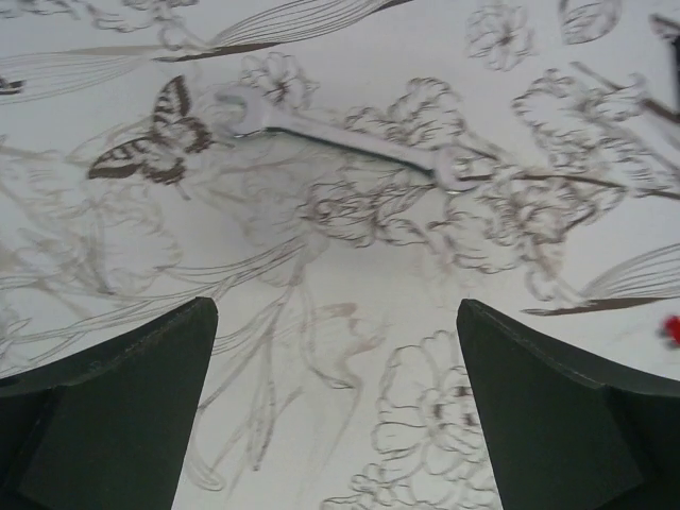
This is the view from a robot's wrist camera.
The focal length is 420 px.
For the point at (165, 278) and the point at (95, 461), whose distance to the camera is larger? the point at (165, 278)
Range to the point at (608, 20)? about 12.6 in
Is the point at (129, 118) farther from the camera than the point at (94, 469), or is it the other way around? the point at (129, 118)
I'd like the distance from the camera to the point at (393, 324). about 10.2 in
